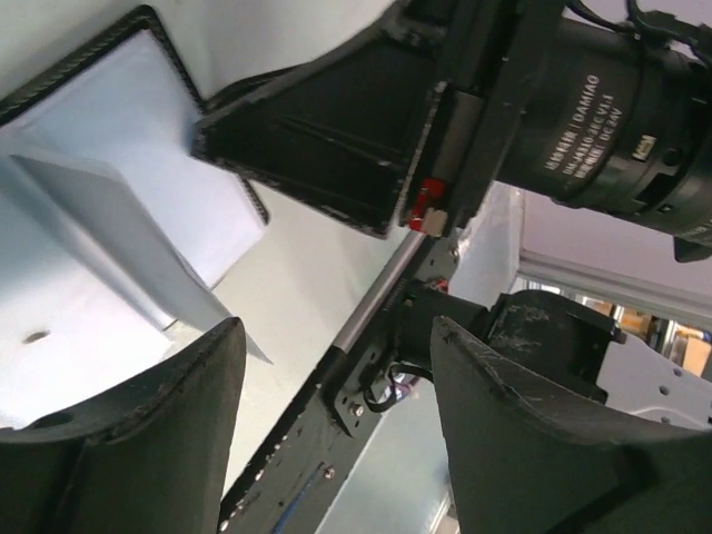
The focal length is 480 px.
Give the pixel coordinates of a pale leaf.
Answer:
(129, 223)

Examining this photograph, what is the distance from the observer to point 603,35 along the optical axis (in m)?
0.148

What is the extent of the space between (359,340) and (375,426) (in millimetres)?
109

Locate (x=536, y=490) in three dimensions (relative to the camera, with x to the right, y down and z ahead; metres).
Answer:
(0.026, 0.032, 0.068)

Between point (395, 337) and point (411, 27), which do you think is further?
point (395, 337)

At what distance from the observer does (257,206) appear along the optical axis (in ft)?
0.746

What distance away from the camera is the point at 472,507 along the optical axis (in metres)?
0.101

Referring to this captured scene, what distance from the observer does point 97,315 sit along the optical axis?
0.167 m

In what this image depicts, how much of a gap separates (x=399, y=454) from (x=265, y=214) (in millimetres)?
370

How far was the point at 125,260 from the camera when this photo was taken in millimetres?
169

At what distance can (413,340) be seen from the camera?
367 mm

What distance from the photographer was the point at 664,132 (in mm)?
145

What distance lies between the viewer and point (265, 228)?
9.45 inches

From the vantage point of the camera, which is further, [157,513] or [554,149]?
[554,149]

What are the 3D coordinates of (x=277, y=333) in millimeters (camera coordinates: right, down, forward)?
(-45, 38, 273)

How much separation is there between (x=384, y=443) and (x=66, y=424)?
0.428 m

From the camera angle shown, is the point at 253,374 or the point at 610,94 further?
the point at 253,374

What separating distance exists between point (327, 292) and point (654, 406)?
0.689ft
